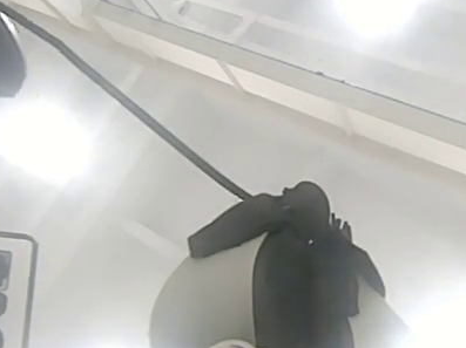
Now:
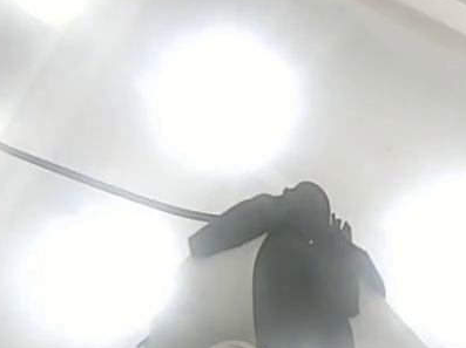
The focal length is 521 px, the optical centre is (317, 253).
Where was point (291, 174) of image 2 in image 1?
hidden
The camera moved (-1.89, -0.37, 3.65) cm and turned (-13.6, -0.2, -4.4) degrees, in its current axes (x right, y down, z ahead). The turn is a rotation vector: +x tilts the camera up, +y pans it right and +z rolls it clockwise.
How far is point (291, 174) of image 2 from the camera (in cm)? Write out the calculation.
Same point in image 1: hidden, so can't triangulate
Depth ≈ 320.8 cm
